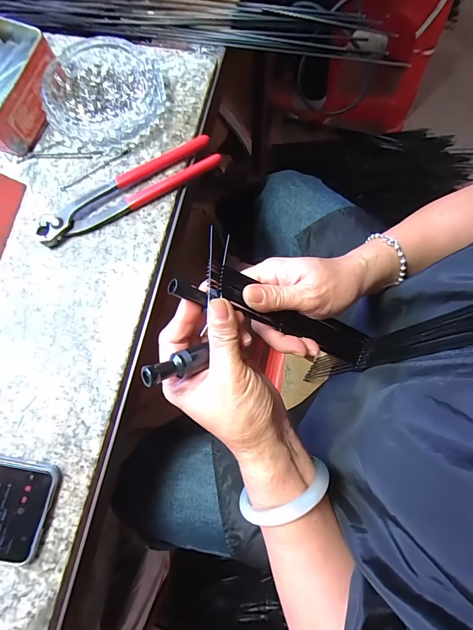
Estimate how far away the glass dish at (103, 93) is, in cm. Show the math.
Edges: (41, 92), (165, 92)
True size across the line of sight ≈ 13.3 cm
Apparent size = 165 - 41 = 124 px
Focal length ≈ 320 px
Depth = focal length * true size / apparent size = 320 * 13.3 / 124 = 34.3 cm
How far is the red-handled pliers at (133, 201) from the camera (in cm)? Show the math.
Edges: (39, 242), (219, 154)
True size across the line of sight ≈ 20.6 cm
Apparent size = sqrt((219 - 39)^2 + (242 - 154)^2) = 200 px
Depth = focal length * true size / apparent size = 320 * 20.6 / 200 = 33.0 cm
